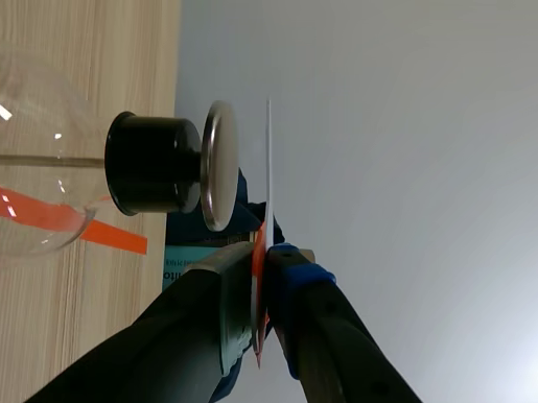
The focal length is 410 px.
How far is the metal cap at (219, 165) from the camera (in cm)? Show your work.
Actual size ≈ 4.7 cm
Endpoints: (217, 230), (222, 102)
Apparent size = √((222 - 217)² + (230 - 102)²) = 128 px
Distance from the camera = focal length × actual size / apparent size = 410 × 4.7 / 128 = 15.1 cm
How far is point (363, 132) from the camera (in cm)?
103.8
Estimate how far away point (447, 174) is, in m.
1.101
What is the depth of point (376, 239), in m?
1.235
